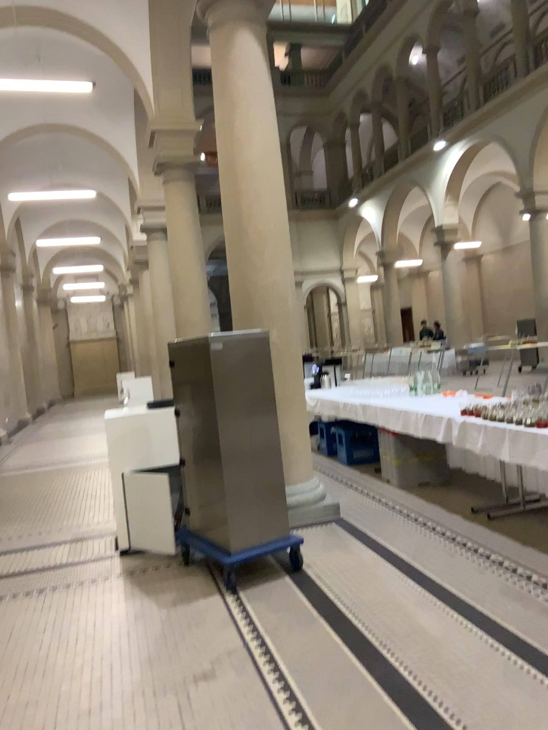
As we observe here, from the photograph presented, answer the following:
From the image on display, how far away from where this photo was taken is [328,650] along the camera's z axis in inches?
107

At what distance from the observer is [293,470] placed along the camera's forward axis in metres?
4.91

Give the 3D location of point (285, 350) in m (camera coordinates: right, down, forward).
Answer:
(0.08, -0.10, 4.86)

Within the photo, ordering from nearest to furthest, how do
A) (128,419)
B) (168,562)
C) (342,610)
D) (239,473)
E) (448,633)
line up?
(448,633)
(342,610)
(239,473)
(168,562)
(128,419)

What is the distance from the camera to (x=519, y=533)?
13.4 ft

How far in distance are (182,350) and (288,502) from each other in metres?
1.58

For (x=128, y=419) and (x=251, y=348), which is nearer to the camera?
(x=251, y=348)

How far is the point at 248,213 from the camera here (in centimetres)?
471

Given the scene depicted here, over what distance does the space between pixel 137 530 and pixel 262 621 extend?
1.59 metres

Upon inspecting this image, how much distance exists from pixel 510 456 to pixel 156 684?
244 cm

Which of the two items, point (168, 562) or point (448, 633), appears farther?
point (168, 562)

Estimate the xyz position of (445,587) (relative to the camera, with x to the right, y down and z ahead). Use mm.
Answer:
(908, 1200, 3252)

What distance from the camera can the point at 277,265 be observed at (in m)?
4.76

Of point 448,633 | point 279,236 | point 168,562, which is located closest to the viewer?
point 448,633

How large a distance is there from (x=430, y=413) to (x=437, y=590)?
1696 mm

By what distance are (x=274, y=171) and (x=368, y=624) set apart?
3.36 m

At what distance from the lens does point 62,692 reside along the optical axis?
260 centimetres

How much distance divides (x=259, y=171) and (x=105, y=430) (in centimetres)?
229

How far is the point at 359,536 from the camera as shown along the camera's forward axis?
425 cm

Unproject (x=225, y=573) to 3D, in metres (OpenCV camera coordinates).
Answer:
(-0.30, 1.26, 3.66)

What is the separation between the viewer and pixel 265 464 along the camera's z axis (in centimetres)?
368

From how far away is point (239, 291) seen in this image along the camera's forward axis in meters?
4.78
